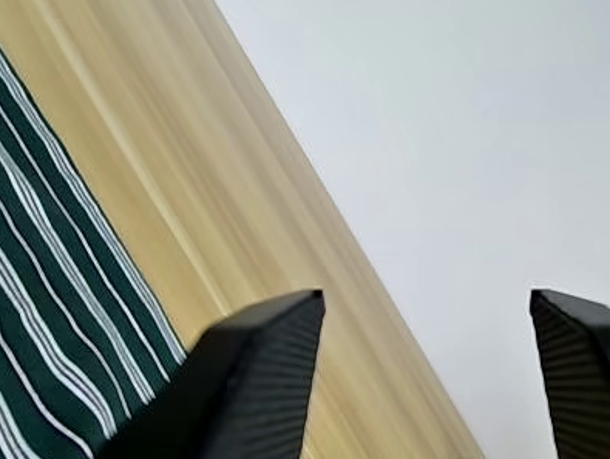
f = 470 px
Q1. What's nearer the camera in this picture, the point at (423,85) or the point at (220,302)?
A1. The point at (220,302)

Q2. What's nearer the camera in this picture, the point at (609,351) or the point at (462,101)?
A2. The point at (609,351)

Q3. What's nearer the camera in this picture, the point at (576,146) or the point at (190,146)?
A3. The point at (190,146)

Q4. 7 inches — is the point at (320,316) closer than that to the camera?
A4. Yes

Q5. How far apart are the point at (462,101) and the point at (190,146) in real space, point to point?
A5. 14.7 inches

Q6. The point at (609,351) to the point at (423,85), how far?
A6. 24.0 inches

